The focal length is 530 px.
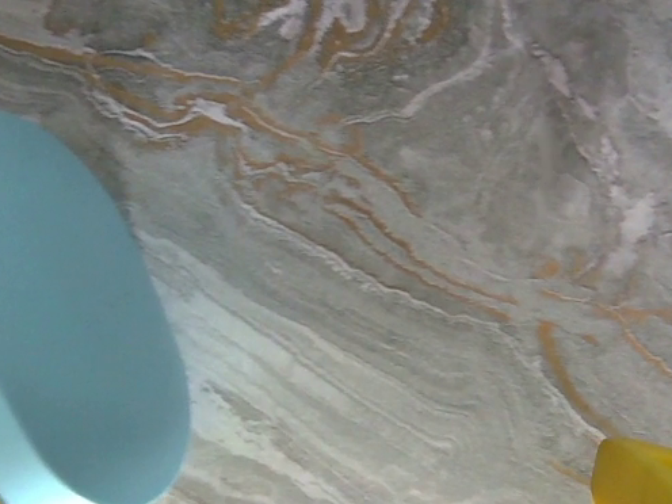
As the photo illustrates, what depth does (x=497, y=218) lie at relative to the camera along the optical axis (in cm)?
10.2

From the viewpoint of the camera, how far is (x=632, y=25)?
0.317 feet

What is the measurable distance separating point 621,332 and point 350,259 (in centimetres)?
5.6

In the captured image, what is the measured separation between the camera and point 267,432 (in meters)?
0.11

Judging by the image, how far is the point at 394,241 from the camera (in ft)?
0.34

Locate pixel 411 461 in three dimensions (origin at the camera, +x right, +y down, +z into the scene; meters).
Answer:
(0.016, 0.044, 0.109)

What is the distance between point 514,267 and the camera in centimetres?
10.3

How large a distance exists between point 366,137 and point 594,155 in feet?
0.14

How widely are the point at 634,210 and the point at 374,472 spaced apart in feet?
0.24

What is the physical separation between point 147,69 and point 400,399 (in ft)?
0.27

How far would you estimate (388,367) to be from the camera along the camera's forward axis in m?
0.11

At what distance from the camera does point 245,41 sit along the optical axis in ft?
0.34

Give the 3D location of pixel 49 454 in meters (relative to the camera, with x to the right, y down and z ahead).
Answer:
(-0.034, 0.024, 0.064)

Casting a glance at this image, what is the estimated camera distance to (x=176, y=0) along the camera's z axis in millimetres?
105

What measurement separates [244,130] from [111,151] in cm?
2.8

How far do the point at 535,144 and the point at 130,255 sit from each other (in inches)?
3.21

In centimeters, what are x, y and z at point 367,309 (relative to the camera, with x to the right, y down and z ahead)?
(0.7, 1.2, 10.7)

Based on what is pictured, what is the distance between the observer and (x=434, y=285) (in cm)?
10.5
